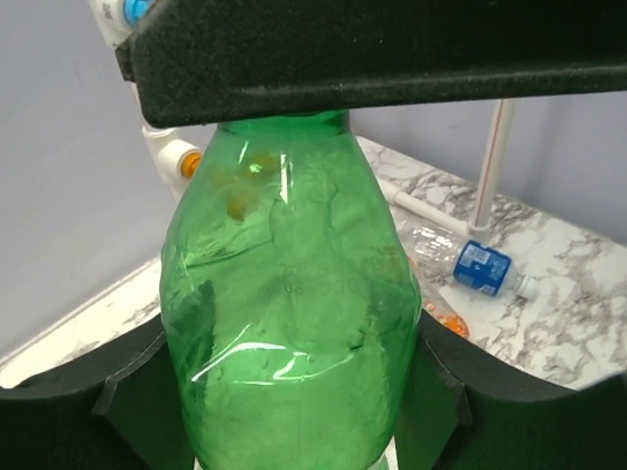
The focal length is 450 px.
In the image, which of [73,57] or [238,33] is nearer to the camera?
[238,33]

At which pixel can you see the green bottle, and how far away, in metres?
(291,336), 0.083 metres

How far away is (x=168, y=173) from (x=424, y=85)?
427 mm

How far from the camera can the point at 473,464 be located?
0.061m

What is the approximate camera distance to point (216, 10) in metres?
0.063

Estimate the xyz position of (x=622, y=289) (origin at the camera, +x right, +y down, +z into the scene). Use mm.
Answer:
(465, 82, 665)

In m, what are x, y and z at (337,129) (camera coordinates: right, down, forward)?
(0.004, -0.019, 0.083)

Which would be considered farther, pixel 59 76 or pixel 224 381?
pixel 59 76

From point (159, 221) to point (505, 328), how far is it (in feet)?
1.888

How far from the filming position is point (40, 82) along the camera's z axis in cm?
55.2

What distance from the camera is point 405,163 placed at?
93.3cm

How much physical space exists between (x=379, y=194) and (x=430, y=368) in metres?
0.036

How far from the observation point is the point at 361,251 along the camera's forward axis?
0.279ft

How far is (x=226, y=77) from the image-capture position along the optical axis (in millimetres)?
67

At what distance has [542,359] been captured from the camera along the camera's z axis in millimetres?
592

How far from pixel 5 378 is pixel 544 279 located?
0.807 metres

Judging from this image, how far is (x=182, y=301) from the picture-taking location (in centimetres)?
8.7

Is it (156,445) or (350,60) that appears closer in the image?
(350,60)
